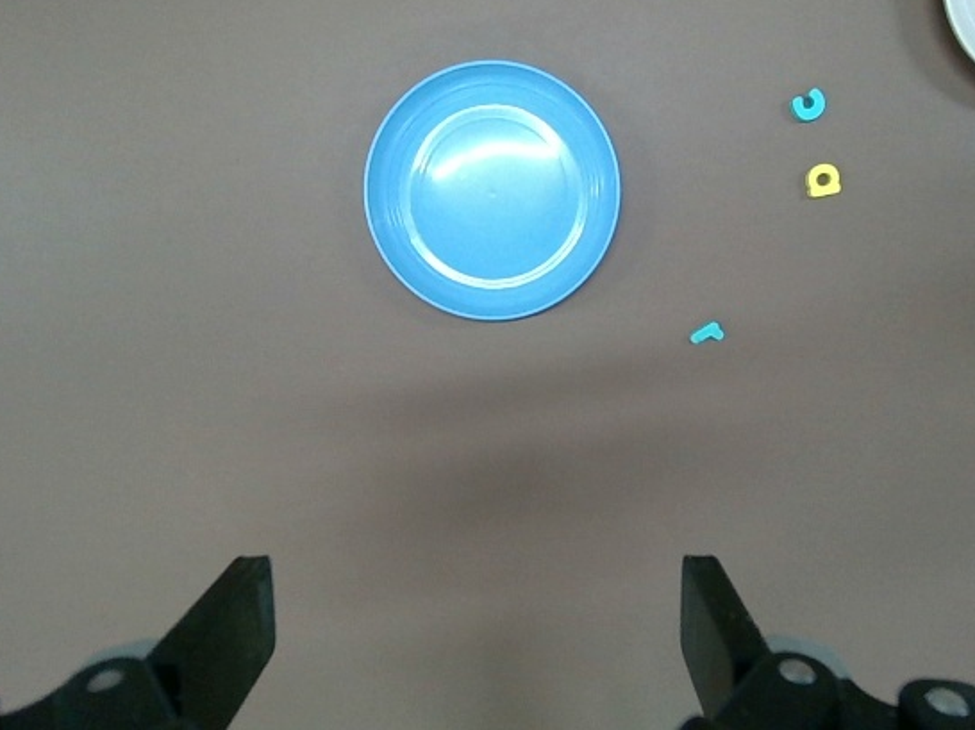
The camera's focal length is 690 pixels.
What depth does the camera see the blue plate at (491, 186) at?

54.7 centimeters

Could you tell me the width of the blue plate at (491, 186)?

19.6 centimeters

